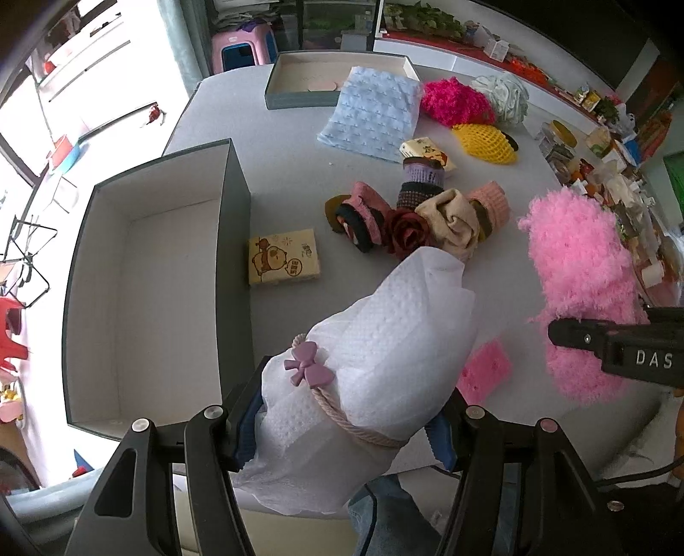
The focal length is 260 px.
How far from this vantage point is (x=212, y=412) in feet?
0.25

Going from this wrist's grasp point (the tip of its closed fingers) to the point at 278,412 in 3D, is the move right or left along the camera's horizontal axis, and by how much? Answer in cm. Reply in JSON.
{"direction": "left", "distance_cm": 2.1}

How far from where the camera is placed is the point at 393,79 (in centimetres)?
33.6

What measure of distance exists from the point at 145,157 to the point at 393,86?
143.2cm

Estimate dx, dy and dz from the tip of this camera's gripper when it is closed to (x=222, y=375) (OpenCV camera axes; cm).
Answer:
(-8.3, 2.1, 2.8)

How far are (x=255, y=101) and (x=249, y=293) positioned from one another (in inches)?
14.83

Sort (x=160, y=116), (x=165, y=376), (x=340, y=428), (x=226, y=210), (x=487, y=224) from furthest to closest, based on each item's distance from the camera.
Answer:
1. (x=160, y=116)
2. (x=487, y=224)
3. (x=165, y=376)
4. (x=226, y=210)
5. (x=340, y=428)

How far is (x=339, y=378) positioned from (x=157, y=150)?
5.307ft

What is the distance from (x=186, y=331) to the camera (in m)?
0.25

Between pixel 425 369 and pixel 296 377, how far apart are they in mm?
40

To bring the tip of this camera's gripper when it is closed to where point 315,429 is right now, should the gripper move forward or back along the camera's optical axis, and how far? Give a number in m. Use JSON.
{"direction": "back", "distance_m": 0.059}

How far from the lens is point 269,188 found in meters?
0.32

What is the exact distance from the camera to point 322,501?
7.6 centimetres

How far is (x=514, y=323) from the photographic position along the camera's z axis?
0.28 m

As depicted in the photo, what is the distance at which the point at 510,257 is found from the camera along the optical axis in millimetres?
311

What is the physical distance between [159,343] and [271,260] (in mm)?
165

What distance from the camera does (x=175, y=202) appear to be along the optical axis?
0.28m

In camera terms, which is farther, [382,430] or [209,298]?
[209,298]

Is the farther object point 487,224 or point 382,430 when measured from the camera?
point 487,224

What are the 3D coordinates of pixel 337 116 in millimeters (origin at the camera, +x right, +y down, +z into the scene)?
(-11, -285, 358)

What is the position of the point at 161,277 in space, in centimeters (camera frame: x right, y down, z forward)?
(-22.4, -1.9, 26.6)

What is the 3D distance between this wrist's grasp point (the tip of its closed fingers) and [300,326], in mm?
143

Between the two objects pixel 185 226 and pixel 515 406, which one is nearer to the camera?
pixel 515 406

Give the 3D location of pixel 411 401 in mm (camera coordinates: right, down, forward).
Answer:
(20, 32, 71)

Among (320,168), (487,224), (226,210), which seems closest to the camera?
(226,210)

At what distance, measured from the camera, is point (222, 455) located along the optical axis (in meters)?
0.06
